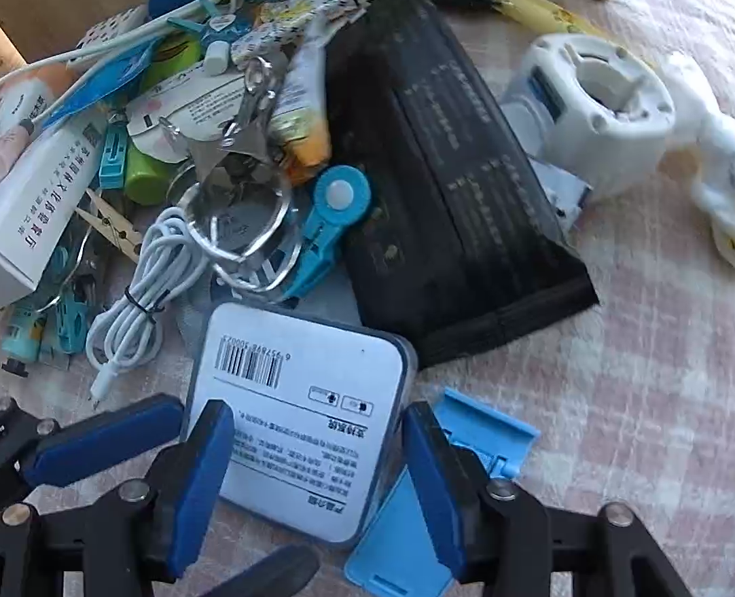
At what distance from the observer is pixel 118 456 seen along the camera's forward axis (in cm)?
11.1

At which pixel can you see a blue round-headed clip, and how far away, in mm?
(331, 214), 136 mm

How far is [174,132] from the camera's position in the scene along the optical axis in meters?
0.16

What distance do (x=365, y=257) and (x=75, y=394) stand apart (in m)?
0.16

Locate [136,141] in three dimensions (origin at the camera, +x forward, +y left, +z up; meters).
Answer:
(0.168, 0.107, 0.076)

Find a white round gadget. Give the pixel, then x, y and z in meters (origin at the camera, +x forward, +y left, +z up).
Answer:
(599, 119), at (0.101, -0.069, 0.051)

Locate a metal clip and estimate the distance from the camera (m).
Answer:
(246,133), 0.140 m

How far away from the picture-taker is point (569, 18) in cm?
15.6

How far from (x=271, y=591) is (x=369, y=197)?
0.378 ft

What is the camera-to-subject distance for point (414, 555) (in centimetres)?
12.1

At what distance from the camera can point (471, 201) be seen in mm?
113

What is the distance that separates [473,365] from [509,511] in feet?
0.23

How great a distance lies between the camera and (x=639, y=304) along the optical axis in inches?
5.14

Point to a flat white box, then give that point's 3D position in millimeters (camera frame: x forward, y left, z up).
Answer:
(301, 419), at (117, 18, -35)

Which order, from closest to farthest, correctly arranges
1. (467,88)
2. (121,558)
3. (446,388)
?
(121,558) < (467,88) < (446,388)

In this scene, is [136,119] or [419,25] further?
[136,119]

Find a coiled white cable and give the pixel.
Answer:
[144, 283]

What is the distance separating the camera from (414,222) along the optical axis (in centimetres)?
12.5

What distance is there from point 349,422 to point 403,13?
0.454 feet

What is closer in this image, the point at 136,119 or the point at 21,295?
the point at 21,295

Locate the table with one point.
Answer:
(687, 392)

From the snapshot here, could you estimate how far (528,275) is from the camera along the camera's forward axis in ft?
0.35

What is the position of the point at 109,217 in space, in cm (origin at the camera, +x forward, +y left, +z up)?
(16.0, 11.4, 3.7)
